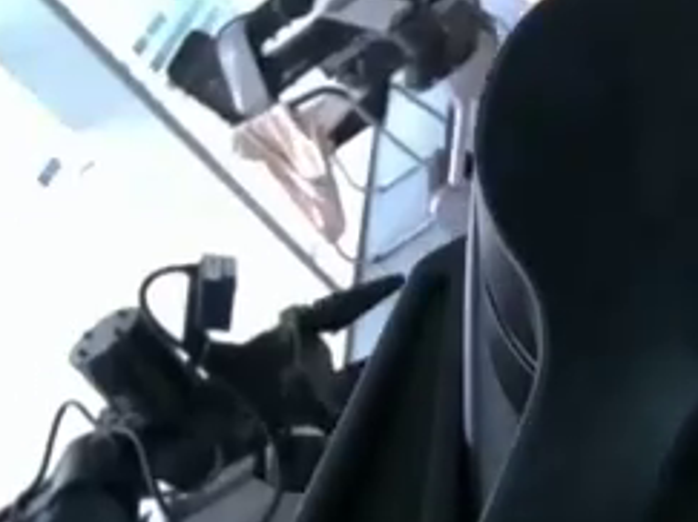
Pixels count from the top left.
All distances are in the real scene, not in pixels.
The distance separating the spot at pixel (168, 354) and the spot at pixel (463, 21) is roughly 158.2 centimetres.
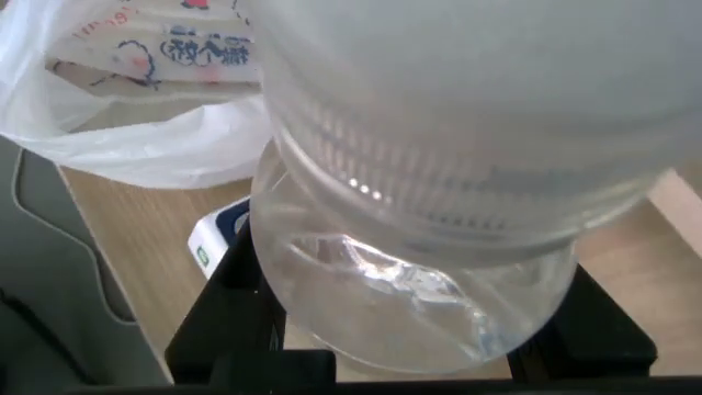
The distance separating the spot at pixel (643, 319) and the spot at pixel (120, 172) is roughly 47.3 centimetres.
